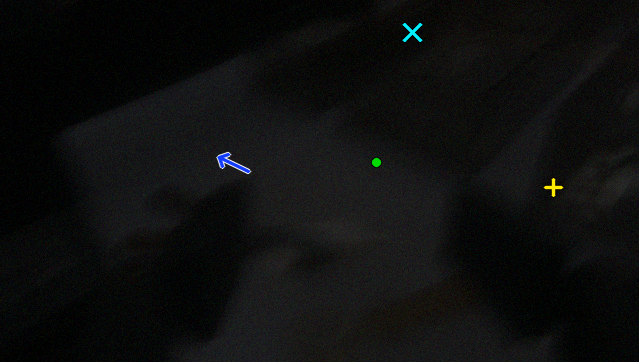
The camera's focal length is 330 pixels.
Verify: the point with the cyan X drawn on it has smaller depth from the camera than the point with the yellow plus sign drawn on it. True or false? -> false
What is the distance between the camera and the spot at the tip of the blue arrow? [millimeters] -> 350 millimeters
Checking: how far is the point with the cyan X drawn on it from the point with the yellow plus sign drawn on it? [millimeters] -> 248 millimeters
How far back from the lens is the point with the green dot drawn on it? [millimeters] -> 301 millimeters
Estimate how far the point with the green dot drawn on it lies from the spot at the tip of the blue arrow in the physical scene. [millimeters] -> 167 millimeters
